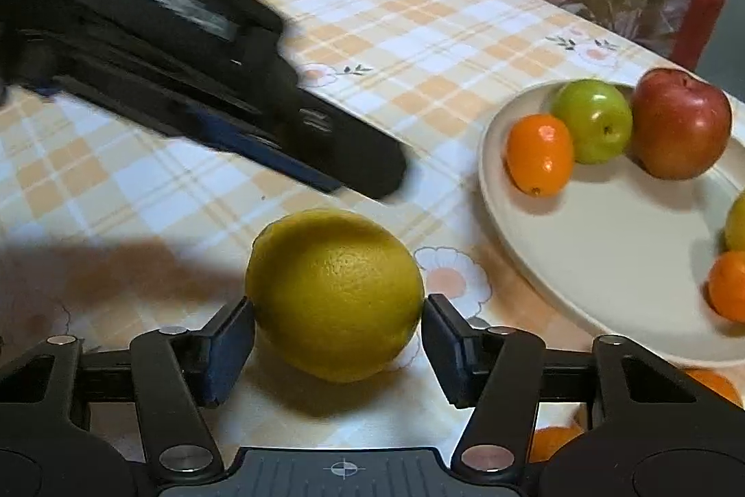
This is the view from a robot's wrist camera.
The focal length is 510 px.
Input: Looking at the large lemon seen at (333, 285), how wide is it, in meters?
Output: 0.050 metres.
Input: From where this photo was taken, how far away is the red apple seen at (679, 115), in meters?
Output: 0.219 metres.
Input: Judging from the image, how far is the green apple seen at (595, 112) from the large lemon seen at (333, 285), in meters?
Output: 0.180 metres.
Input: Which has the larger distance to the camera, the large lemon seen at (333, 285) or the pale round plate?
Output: The pale round plate.
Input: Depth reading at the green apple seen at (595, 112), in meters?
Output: 0.235 metres.
